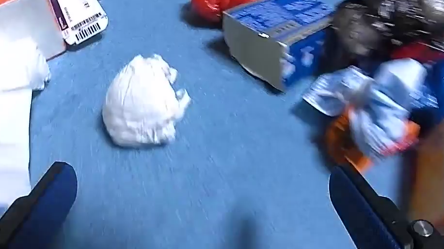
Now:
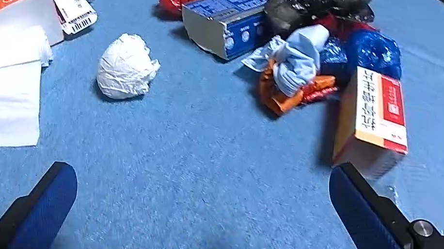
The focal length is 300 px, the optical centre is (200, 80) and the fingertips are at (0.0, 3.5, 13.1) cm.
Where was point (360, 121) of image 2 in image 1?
out of view
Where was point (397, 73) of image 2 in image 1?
out of view
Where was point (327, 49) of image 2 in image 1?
[416, 90]
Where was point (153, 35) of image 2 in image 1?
[182, 48]
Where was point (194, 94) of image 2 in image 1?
[239, 143]
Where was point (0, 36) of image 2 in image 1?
out of view
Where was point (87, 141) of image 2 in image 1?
[94, 208]
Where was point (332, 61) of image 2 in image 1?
[419, 105]
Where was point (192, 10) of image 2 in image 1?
[239, 21]
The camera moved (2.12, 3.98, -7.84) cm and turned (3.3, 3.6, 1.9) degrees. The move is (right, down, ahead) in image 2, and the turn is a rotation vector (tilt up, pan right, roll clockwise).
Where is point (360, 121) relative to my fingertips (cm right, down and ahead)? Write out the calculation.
Match in image 1: out of view, so can't triangulate
Depth by eye ≈ 19.5 cm
Right of the camera ≈ 11.6 cm
Down from the camera ≈ 2.9 cm
Offset = (right, down, depth) - fingertips = (11.6, 2.9, 19.5) - (0.0, 3.5, 13.1) = (11.6, -0.6, 6.4) cm
Would closing now pinch that exact spot? no
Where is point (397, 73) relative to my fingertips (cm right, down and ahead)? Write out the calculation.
Match in image 1: out of view, so can't triangulate
Depth by eye ≈ 23.4 cm
Right of the camera ≈ 18.2 cm
Down from the camera ≈ -0.7 cm
Offset = (right, down, depth) - fingertips = (18.2, -0.7, 23.4) - (0.0, 3.5, 13.1) = (18.2, -4.2, 10.3) cm
Would closing now pinch that exact spot? no
